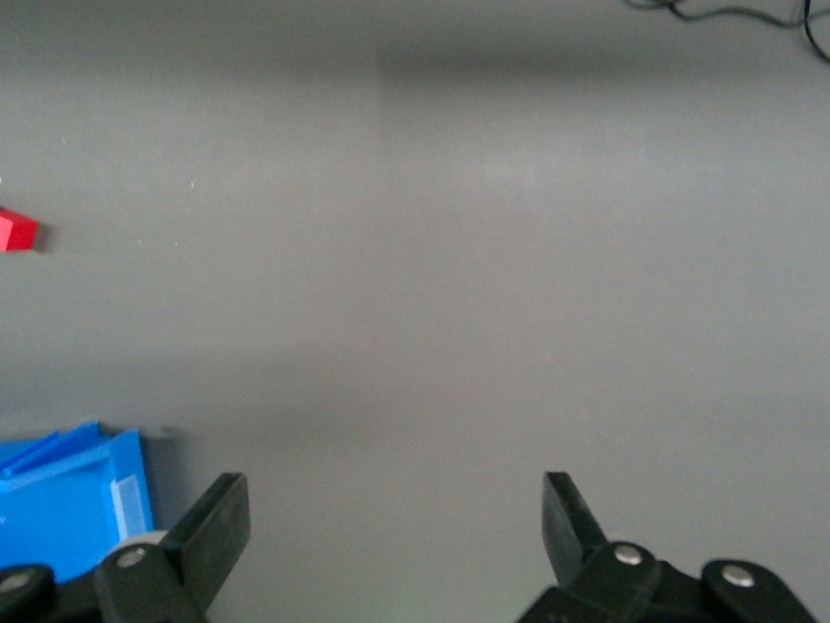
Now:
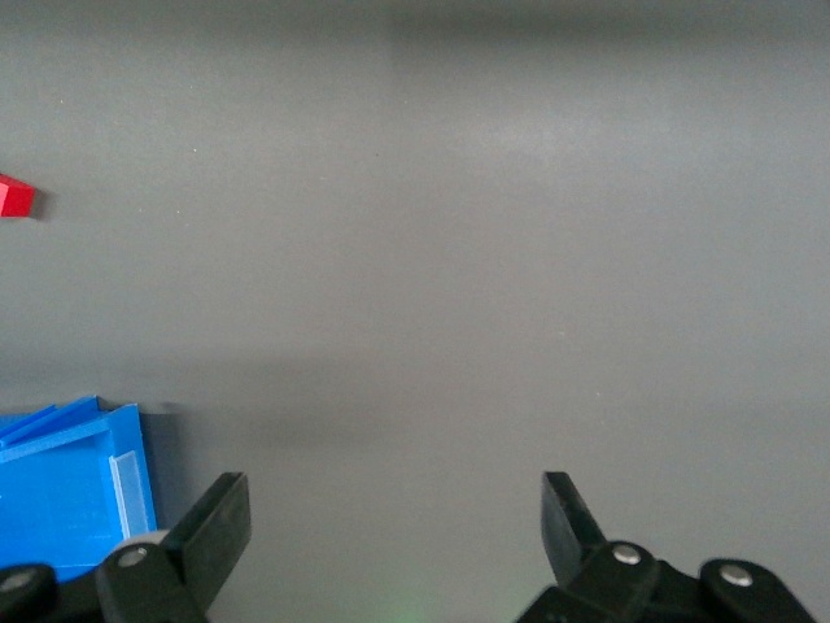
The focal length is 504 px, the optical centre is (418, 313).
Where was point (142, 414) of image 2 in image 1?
[142, 438]
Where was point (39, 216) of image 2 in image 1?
[42, 248]
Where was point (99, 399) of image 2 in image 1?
[100, 424]
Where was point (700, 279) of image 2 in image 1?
[681, 303]
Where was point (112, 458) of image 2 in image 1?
[113, 483]
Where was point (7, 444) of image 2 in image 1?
[12, 473]
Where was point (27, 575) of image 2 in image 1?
on the gripper
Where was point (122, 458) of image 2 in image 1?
[123, 483]
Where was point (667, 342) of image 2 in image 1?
[649, 363]
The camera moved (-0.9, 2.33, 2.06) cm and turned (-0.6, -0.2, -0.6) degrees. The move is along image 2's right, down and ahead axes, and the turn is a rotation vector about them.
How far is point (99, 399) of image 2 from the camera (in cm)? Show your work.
Same point in image 1: (100, 424)
Lens distortion: small
Corrected for the turn = (100, 424) rotated by (0.6, 0.2, 0.6) degrees = (102, 415)
Parallax in y = 415 - 399 = 16 px
Pixels from centre = 415 - 313 = 102 px
Depth = (focal length · move down - pixels from centre · move ahead) / parallax = (504 · 2.33 - 102 · 2.06) / 16 = (1174.32 - 210.12) / 16 = 964.2 / 16 = 60.3 cm
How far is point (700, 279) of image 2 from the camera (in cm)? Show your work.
Same point in image 1: (681, 303)
Lens distortion: small
Corrected for the turn = (681, 303) rotated by (0.6, 0.2, 0.6) degrees = (683, 300)
Parallax in y = 300 - 279 = 21 px
Pixels from centre = 300 - 313 = -13 px
Depth = (focal length · move down - pixels from centre · move ahead) / parallax = (504 · 2.33 - (-13) · 2.06) / 21 = (1174.32 - (-26.78)) / 21 = 1201.1 / 21 = 57.2 cm
